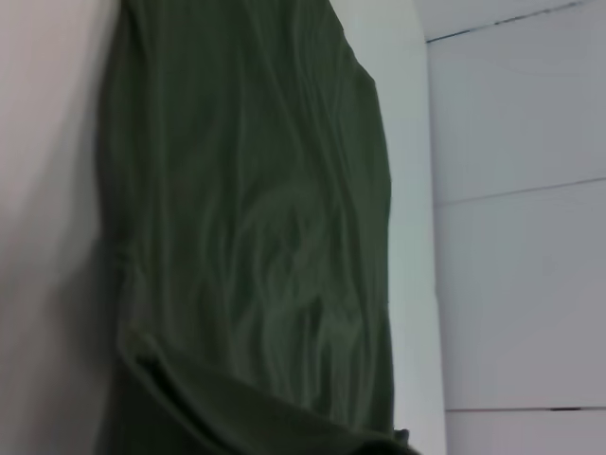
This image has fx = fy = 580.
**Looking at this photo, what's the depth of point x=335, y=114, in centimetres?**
Roughly 59.3 centimetres

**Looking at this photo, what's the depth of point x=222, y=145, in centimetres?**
Roughly 35.7 centimetres

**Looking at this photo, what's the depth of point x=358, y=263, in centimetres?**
Roughly 58.1 centimetres

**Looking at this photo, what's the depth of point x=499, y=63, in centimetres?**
Roughly 117.0 centimetres

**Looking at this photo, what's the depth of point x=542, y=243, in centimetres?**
Roughly 100.0 centimetres

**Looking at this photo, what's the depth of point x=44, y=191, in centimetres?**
Roughly 22.7 centimetres

